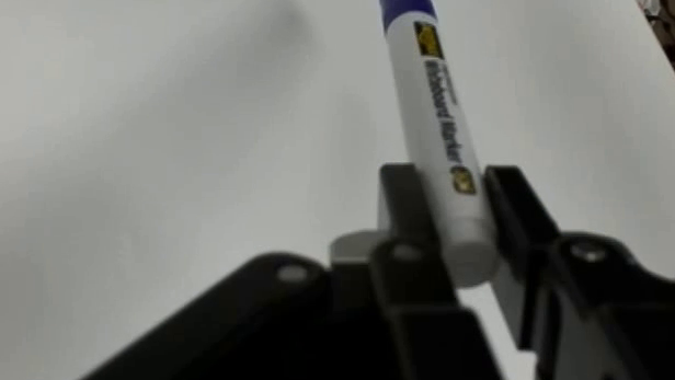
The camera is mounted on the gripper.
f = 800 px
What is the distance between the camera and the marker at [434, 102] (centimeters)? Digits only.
17.9

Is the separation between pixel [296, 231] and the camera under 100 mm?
no

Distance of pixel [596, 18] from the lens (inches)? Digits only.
15.8

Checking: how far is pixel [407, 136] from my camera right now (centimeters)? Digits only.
17.8

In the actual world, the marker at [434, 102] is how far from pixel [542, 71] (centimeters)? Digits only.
21.6

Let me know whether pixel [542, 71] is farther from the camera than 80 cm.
no

